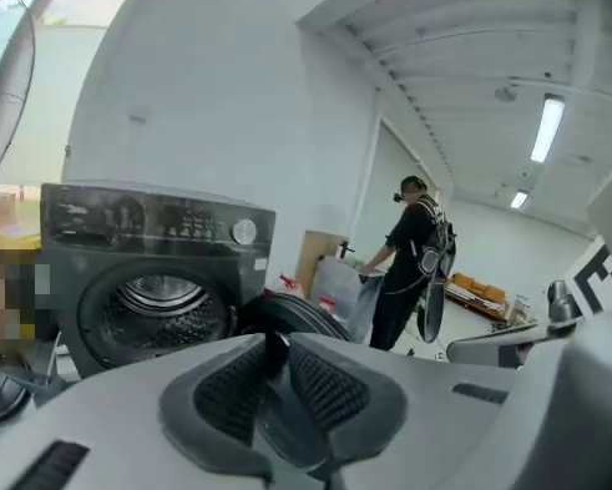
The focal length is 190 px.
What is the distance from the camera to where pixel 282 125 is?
1.201 m

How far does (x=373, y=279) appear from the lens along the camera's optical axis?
1520 mm

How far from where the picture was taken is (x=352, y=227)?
2027 mm

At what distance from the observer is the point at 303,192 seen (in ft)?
4.928

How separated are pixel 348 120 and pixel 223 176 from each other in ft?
4.240

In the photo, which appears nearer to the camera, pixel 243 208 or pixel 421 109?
pixel 243 208

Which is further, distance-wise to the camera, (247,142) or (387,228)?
(387,228)

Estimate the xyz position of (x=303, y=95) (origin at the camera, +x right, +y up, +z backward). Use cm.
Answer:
(1.6, 114.2, -122.3)

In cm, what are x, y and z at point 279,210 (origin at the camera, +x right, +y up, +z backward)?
(-19.6, 26.7, -140.8)

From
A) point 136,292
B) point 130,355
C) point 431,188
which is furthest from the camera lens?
point 431,188

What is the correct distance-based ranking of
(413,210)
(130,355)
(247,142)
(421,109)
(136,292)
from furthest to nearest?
1. (421,109)
2. (413,210)
3. (247,142)
4. (136,292)
5. (130,355)

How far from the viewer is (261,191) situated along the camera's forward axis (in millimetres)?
1259

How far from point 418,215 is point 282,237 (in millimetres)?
1034

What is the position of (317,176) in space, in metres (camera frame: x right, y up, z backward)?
(0.103, 0.576, -1.543)

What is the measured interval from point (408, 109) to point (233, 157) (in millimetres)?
2445

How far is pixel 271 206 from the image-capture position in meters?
1.348

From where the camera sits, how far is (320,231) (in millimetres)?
1768

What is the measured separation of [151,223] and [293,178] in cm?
120.5

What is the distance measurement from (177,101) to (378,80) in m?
2.025

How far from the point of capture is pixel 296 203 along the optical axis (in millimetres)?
1487

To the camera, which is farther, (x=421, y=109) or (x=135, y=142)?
(x=421, y=109)

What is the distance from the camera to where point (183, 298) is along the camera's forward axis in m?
0.816

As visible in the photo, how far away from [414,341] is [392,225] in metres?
1.672
